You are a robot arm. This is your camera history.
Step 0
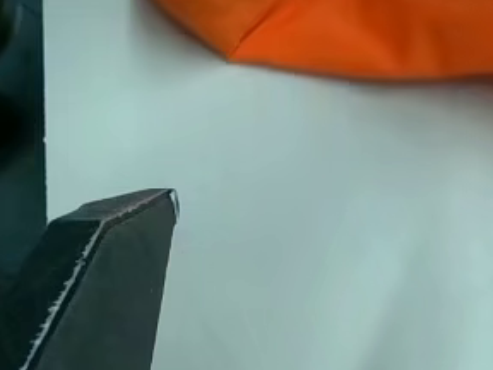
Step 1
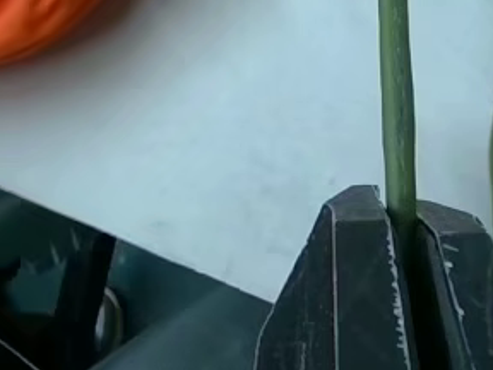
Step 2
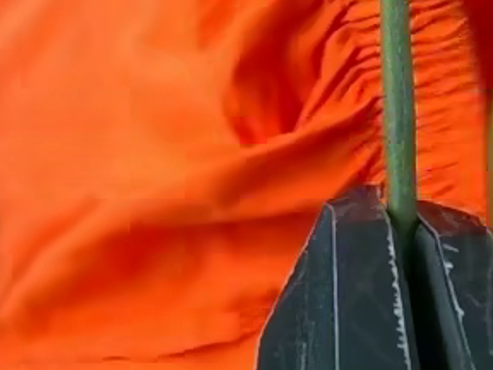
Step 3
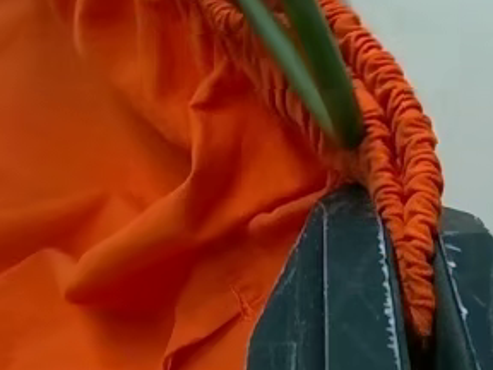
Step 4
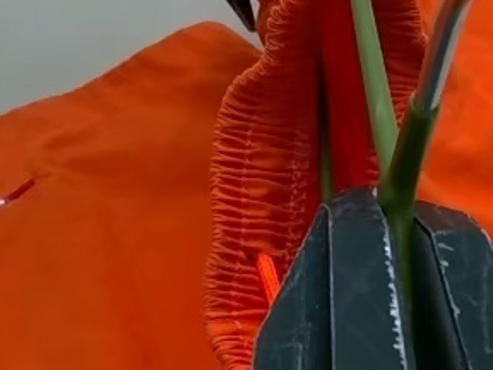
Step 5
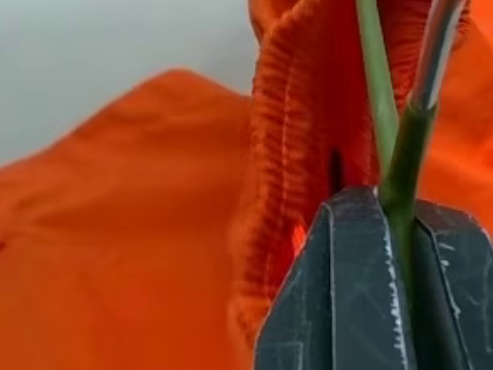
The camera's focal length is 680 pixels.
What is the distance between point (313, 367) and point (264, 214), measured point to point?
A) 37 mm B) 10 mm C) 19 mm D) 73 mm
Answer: D
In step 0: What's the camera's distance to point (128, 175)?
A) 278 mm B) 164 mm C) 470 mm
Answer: B
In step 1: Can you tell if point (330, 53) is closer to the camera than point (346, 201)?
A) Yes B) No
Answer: B
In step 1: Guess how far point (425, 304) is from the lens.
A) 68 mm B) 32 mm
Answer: A
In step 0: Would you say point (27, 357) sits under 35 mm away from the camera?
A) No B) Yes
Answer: A
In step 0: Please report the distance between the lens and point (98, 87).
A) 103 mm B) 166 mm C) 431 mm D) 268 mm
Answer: B
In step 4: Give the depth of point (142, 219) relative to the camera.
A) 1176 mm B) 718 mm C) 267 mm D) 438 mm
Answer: C
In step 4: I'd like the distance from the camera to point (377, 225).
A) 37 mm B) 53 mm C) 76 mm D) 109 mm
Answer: C
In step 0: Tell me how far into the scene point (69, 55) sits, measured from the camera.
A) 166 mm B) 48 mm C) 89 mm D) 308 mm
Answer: A
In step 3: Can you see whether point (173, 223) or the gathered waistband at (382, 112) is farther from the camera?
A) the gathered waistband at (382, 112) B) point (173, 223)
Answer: B
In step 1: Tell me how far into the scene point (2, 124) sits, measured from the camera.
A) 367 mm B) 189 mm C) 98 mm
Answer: B
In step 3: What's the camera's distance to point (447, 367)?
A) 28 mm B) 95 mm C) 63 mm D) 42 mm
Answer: C
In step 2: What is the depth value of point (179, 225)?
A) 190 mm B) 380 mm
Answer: A
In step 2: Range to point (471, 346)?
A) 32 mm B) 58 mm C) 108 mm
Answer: B
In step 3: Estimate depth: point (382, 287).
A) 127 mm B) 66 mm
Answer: B
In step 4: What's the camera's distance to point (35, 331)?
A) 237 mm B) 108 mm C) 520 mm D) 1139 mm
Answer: A
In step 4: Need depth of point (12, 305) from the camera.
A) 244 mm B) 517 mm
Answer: A
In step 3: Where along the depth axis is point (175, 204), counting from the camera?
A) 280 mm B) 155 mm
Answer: B
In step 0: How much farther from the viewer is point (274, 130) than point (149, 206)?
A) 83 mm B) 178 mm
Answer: A
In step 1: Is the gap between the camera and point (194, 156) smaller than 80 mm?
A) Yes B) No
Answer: B
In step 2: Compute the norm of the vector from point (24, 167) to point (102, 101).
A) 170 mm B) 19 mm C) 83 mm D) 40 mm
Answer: D
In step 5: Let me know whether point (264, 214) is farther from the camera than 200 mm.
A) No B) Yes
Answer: A
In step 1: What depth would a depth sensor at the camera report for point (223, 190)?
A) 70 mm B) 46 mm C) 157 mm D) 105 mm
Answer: C
